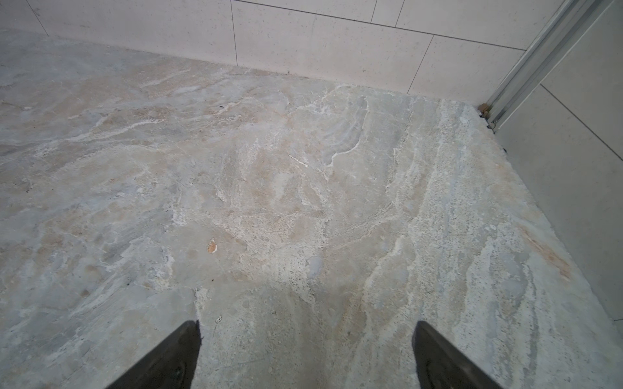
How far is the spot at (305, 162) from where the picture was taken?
approximately 25.2 cm
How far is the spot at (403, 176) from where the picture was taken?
approximately 25.6 cm
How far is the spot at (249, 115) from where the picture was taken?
approximately 29.0 cm
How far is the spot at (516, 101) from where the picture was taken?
approximately 35.9 cm
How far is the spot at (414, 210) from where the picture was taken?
approximately 22.9 cm
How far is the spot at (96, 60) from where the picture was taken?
approximately 32.7 cm
